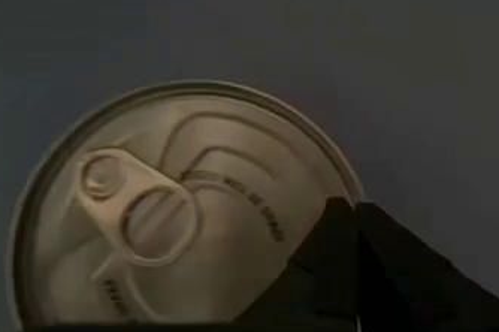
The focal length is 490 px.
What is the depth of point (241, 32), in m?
0.156
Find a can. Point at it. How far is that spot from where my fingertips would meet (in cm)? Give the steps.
Where the fingertips would meet: at (361, 229), depth ≈ 11.0 cm
Can: at (183, 186), depth ≈ 12.0 cm
Ahead = object depth - fingertip depth = 12.0 - 11.0 = 1.0 cm
Right of the fingertips ≈ -4.3 cm
Down from the fingertips ≈ -0.9 cm
Total distance = √(ahead² + right² + down²) = √(1.0² + (-4.3)² + (-0.9)²) = 4.5 cm
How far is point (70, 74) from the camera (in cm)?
15.1
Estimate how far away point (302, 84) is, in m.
0.157
